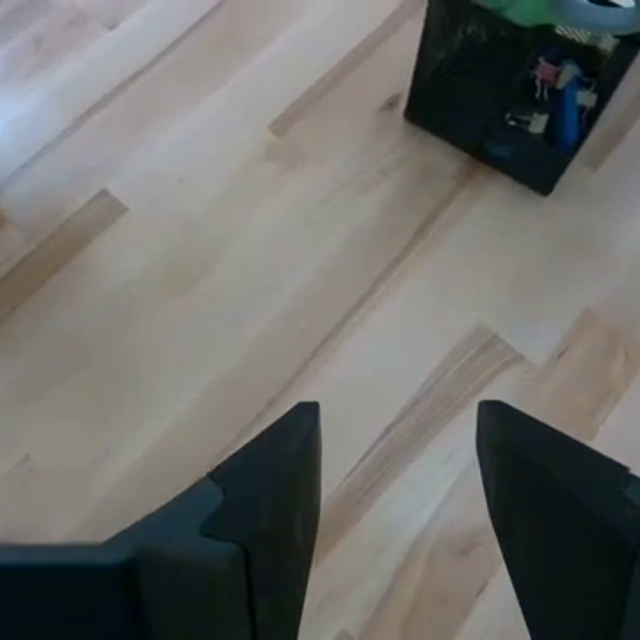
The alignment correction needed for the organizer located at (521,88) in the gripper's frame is 0.099 metres right and 0.073 metres up.
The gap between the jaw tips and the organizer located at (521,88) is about 0.323 metres.
